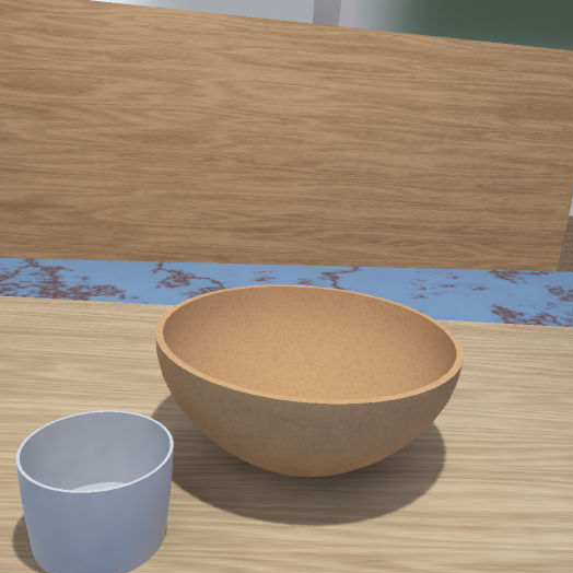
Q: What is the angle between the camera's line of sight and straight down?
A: ~72 deg
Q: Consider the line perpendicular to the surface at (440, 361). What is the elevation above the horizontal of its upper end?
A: ~14 deg
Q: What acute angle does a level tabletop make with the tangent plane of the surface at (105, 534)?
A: ~86 deg
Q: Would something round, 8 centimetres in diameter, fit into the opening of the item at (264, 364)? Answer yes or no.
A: Yes
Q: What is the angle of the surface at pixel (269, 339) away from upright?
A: ~31 deg
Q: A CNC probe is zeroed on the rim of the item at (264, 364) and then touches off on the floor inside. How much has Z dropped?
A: ~5 centimetres
